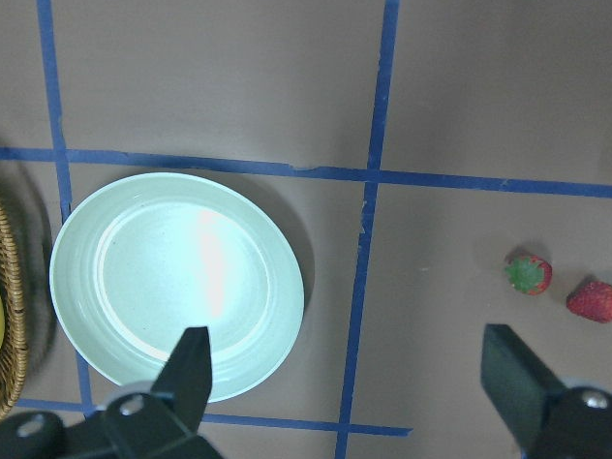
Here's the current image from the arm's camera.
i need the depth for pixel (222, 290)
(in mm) ~370 millimeters
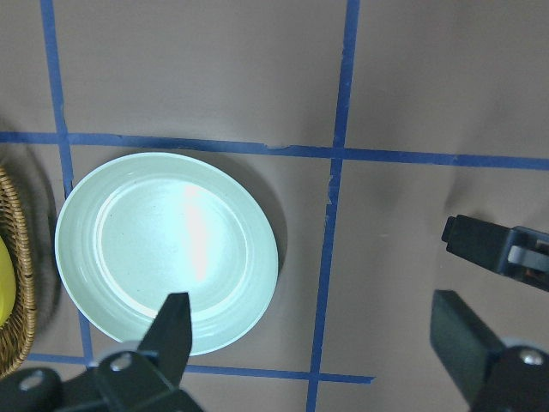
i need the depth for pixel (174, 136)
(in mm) ~343 millimeters
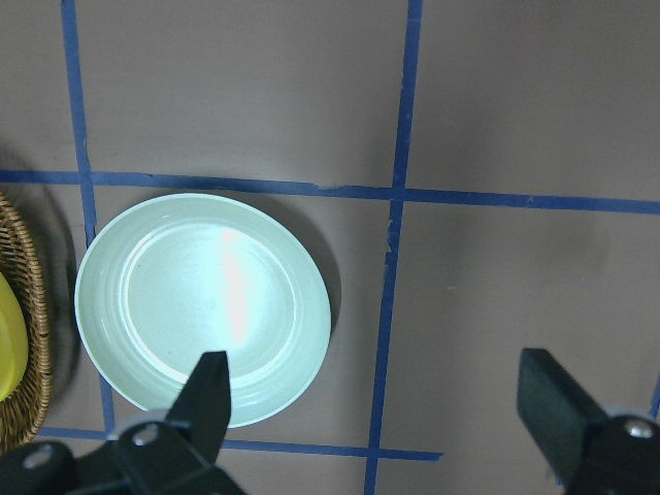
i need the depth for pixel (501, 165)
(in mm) ~356 millimeters
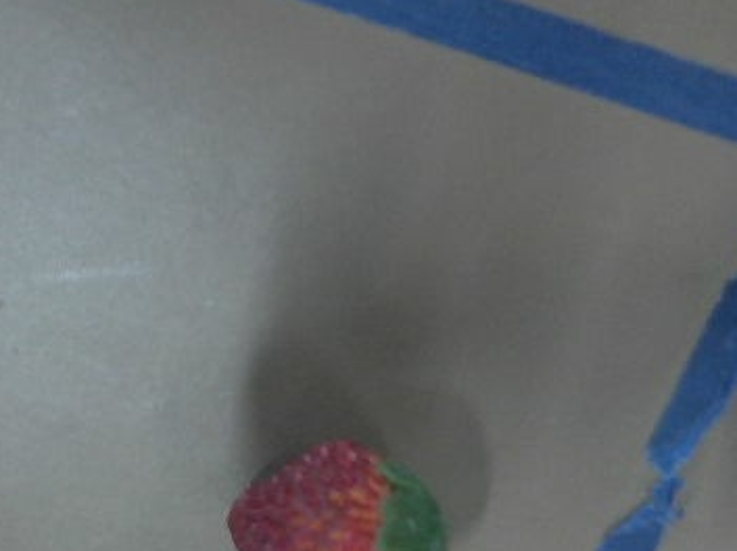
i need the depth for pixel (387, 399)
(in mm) ~176 millimeters
